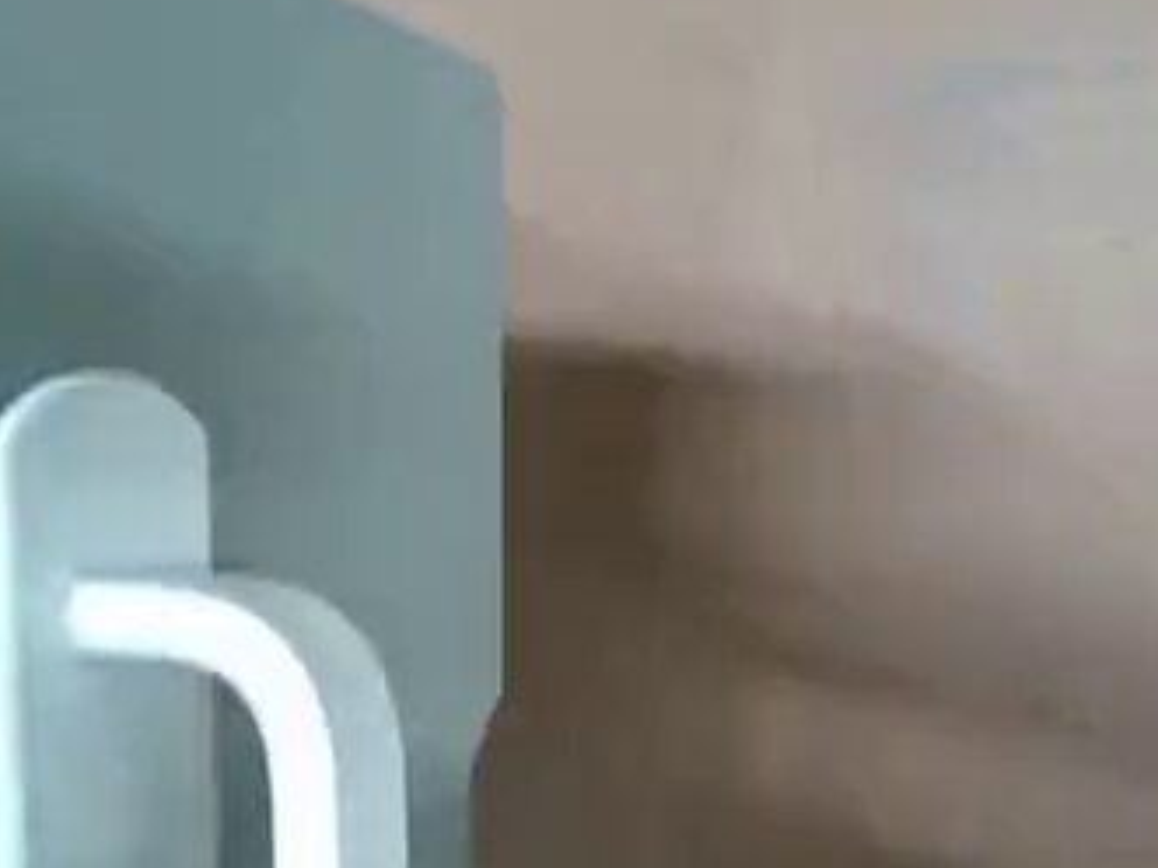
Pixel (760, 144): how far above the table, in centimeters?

0.0

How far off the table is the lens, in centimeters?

35.9

